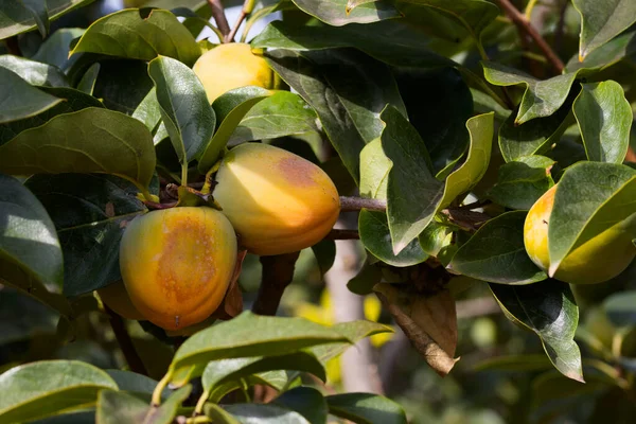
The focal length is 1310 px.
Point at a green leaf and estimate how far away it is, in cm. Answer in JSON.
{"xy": [359, 38], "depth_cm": 81.9}
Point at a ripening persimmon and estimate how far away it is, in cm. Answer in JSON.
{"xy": [276, 198], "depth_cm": 71.3}
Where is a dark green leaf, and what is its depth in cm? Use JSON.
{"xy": [253, 339], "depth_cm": 59.0}
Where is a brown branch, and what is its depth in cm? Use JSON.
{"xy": [125, 342], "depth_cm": 92.0}
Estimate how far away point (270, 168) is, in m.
0.721
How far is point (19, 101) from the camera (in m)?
0.670
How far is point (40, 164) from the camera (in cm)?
70.5
